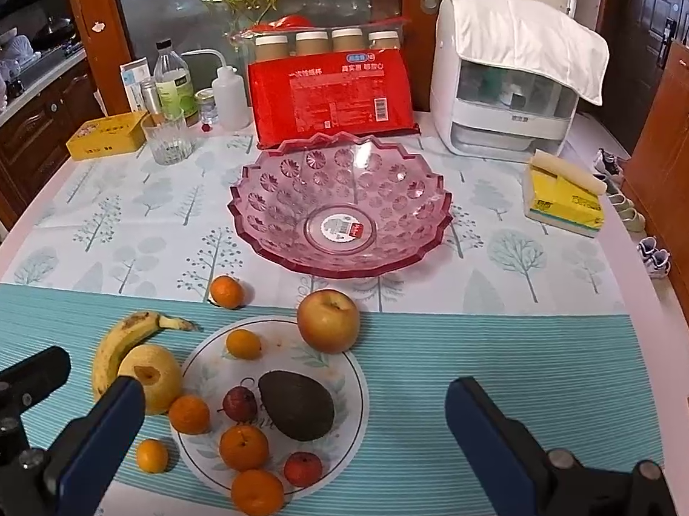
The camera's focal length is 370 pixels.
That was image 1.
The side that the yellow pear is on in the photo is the left.
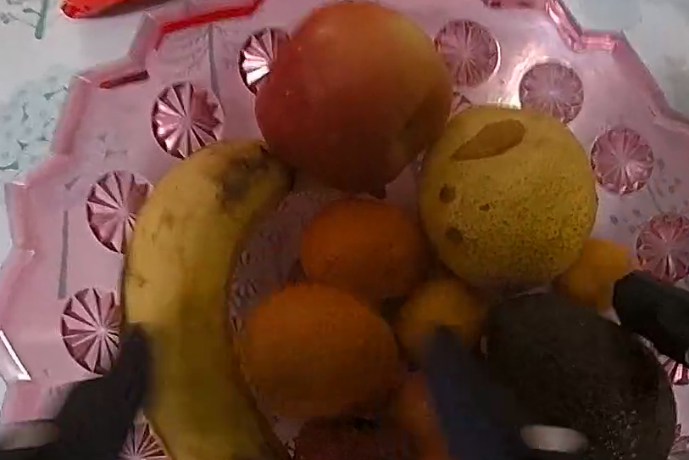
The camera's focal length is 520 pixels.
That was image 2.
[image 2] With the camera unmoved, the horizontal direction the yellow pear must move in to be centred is left.
